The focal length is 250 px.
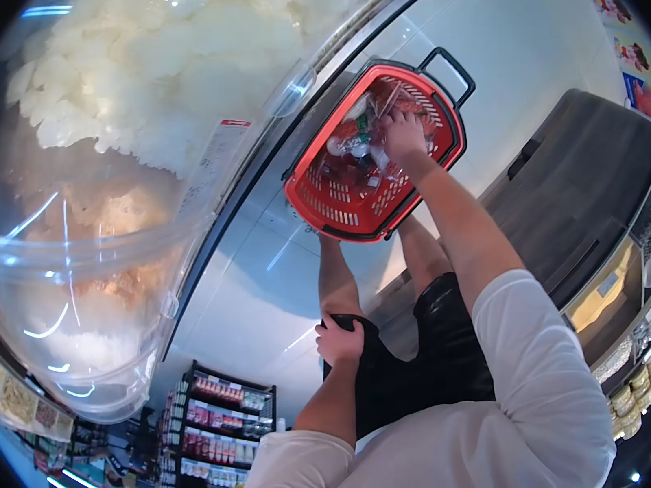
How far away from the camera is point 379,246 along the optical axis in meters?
1.17

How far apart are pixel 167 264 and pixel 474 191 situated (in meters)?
1.18

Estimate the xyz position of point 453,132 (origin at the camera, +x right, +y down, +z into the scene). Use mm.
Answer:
(323, -284, 526)

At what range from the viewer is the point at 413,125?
0.46 meters

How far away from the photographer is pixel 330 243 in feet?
2.98

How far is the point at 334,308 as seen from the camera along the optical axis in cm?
64.7

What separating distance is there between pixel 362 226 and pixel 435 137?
0.34 m

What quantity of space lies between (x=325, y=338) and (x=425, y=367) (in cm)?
25.0

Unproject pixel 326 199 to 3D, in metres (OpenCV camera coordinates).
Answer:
(0.004, -0.139, 0.780)

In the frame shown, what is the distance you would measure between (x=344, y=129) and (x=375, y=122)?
8.8cm

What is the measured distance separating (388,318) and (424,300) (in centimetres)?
68.0

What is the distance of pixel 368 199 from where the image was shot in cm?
79.5

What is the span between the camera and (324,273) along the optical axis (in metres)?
0.83

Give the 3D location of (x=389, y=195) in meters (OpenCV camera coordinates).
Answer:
(0.189, -0.145, 0.719)

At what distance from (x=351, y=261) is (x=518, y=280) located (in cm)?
99.0

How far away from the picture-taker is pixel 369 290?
4.248ft

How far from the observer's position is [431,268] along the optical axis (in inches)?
24.56

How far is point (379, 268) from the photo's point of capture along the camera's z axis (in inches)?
49.26
